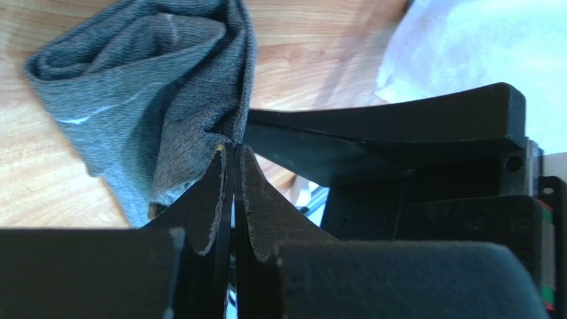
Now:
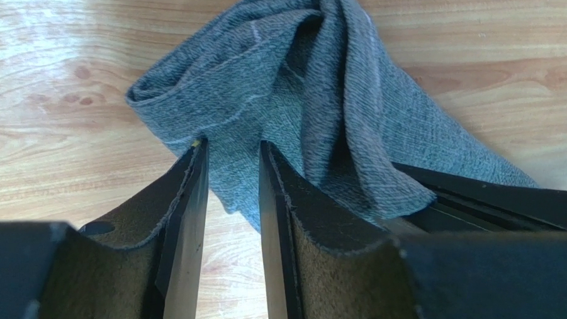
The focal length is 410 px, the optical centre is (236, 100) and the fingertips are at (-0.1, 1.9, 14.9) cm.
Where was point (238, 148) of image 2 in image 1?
[124, 124]
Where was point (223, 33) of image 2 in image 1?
[135, 18]
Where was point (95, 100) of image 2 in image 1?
out of view
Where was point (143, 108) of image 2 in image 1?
[55, 88]
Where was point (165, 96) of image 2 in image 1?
[86, 78]
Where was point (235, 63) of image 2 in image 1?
[165, 61]
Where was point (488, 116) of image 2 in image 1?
[258, 82]
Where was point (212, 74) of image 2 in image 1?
[140, 66]
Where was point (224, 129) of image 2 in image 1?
[121, 108]
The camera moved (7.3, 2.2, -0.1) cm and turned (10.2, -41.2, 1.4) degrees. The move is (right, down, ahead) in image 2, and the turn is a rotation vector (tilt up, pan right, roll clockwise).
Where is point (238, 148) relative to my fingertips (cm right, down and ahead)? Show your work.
In image 1: (124, 124)
Lens distortion: small
With the camera's turn undone = (124, 124) rotated by (-10.2, 41.2, -1.4) degrees = (439, 206)
Disparity in x = 439 - 238 = 201 px
Pixels from centre = 439 - 236 = 203 px
Depth = (focal length · move right - pixels from centre · move ahead) / disparity = (410 · 7.3 - 203 · (-0.1)) / 201 = (2993 - (-20.3)) / 201 = 3013.3 / 201 = 15.0 cm
Right of the camera = (x - centre x) · depth / focal length = (238 - 236) · 15.0 / 410 = 0.1 cm
Down from the camera = (y - centre y) · depth / focal length = (148 - 100) · 15.0 / 410 = 1.8 cm
Offset = (right, down, depth) - fingertips = (0.1, 1.8, 15.0) - (-0.1, 1.9, 14.9) = (0.2, -0.1, 0.1) cm
Between the fingers? yes
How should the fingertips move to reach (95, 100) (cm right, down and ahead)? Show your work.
In image 1: out of view, so can't triangulate
Estimated depth ≈ 15.3 cm
Right of the camera = (x - centre x) · depth / focal length = (95 - 236) · 15.3 / 410 = -5.3 cm
Down from the camera = (y - centre y) · depth / focal length = (100 - 100) · 15.3 / 410 = 0.0 cm
Offset = (right, down, depth) - fingertips = (-5.3, 0.0, 15.3) - (-0.1, 1.9, 14.9) = (-5.2, -1.9, 0.4) cm
Between the fingers? no
